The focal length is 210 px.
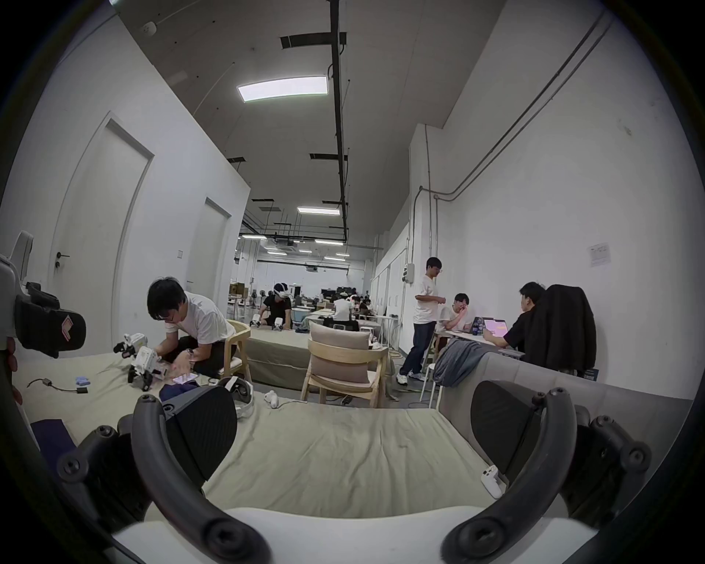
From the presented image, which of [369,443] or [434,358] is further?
[434,358]

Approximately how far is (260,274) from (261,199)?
349.1cm

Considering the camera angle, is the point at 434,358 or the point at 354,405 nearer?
the point at 354,405

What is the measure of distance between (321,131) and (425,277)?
4.59 m

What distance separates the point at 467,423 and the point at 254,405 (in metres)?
0.90

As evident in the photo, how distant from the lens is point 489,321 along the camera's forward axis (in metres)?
1.71

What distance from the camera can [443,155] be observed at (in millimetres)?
3829

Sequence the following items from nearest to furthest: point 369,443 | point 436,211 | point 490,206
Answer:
point 369,443
point 490,206
point 436,211

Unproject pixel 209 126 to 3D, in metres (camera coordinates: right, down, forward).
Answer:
(-3.942, -4.303, 3.742)

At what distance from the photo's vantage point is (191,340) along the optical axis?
1162mm

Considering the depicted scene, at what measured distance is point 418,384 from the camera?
2437 millimetres

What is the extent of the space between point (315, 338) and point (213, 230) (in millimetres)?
2875

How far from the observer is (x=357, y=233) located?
895.1 centimetres

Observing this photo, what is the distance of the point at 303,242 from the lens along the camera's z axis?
27.007ft

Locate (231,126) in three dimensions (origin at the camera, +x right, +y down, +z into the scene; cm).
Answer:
(-326.9, -420.5, 394.9)

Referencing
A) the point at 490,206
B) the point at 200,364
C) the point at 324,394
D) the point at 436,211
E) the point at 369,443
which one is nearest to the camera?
the point at 369,443

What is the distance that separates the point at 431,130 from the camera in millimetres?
3904

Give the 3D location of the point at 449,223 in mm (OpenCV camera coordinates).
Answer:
(1879, -1145, 3657)

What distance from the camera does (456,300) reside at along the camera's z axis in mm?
2709

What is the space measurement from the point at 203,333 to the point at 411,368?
254.6 centimetres

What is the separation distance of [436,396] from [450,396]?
5.174 feet

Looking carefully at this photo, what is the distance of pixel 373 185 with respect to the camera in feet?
22.79

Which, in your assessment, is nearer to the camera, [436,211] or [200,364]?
[200,364]
